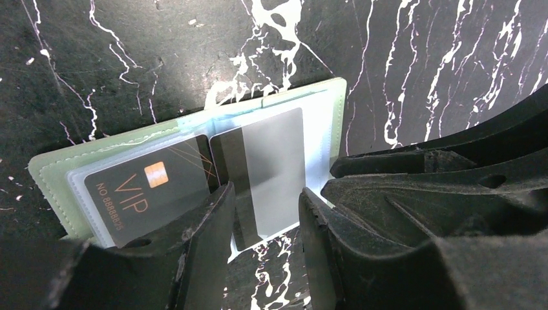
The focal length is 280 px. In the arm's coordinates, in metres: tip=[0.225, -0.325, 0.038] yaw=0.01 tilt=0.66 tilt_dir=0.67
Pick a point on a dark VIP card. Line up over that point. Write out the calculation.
Dark VIP card: pixel (149, 188)
Where the gripper would land: (253, 180)
Error right in the picture ≈ -0.054 m
Error up in the picture ≈ 0.012 m, ignoring height (the point only appears below the landing spot because of the viewpoint)
Picture right, in the arm's axes = (cos(yaw), sin(yaw)) = (cos(0.01), sin(0.01)) = (1.000, 0.010)
Picture up, in the arm's axes = (-sin(yaw), cos(yaw)) = (-0.010, 1.000)
Move = error right × picture right + error up × picture up = -0.054 × (1.000, 0.010) + 0.012 × (-0.010, 1.000) = (-0.054, 0.011) m
Target = tip + move = (0.225, -0.325) + (-0.054, 0.011) = (0.171, -0.314) m
Distance to move = √((-0.054)² + 0.011²) = 0.055 m
Already lined up (within 0.02 m)? 0.055 ≥ 0.02, so no
